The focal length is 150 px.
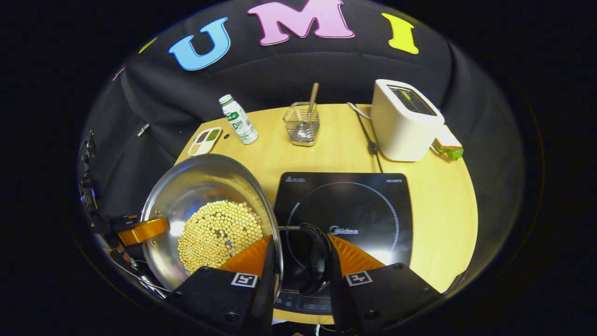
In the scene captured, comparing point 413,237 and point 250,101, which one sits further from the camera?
point 250,101

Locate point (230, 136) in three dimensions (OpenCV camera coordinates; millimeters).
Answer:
(-287, -169, 567)

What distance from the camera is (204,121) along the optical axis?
706 millimetres

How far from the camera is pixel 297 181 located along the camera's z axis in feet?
1.06

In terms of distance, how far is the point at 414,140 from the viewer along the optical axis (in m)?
0.26

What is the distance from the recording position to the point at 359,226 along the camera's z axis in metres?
0.24

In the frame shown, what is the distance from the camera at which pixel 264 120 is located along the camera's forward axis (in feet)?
1.90

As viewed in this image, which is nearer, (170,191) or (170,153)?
(170,191)

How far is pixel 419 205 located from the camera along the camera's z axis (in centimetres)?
26.0

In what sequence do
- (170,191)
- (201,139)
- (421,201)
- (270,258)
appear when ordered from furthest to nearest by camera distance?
1. (201,139)
2. (421,201)
3. (170,191)
4. (270,258)

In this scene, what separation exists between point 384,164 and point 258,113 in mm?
564

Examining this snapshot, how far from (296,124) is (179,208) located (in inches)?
13.79

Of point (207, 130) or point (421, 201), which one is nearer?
point (421, 201)

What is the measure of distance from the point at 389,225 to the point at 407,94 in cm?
38.0

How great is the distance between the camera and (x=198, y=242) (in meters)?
0.18

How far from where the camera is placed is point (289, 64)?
0.49 m

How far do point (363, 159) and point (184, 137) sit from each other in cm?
97.5

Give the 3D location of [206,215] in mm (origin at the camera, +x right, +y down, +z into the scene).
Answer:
(-155, 84, 210)

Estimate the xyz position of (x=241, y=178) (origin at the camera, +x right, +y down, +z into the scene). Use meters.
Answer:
(-0.069, 0.009, 0.173)

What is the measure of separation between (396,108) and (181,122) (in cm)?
98.5

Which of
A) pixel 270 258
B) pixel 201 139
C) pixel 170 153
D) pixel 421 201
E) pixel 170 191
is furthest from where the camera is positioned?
pixel 170 153

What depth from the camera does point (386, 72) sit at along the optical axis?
448 millimetres

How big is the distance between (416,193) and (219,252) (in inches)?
16.56
